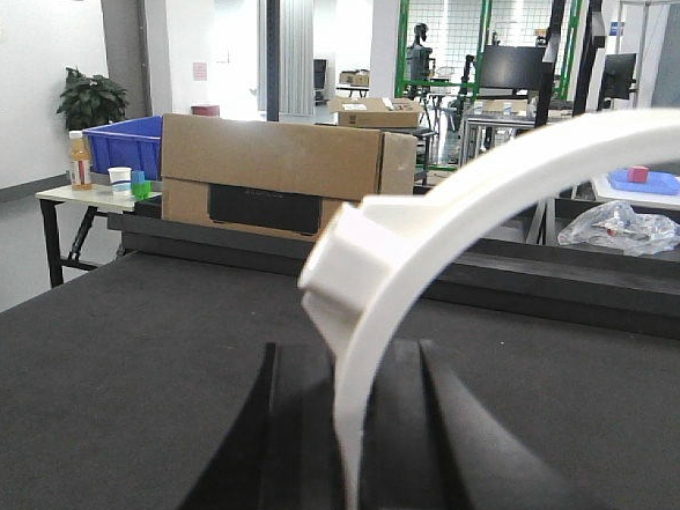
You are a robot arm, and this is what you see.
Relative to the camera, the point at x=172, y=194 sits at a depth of 1166 millimetres.
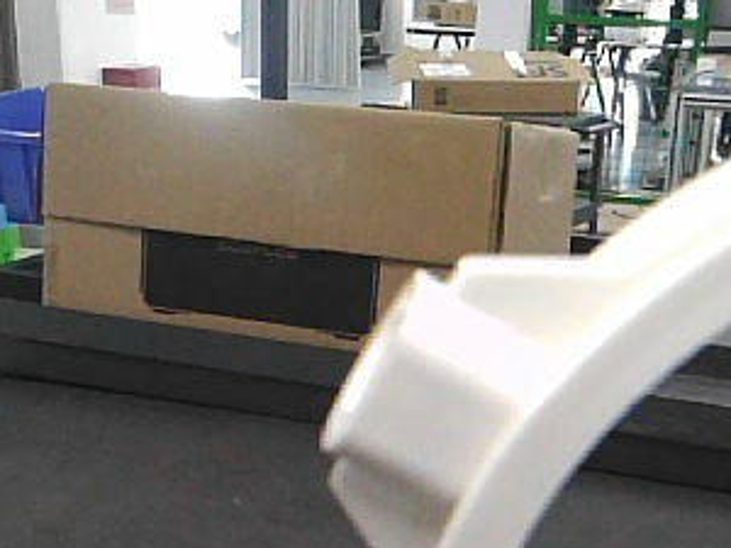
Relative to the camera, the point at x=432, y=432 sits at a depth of 87 millimetres.
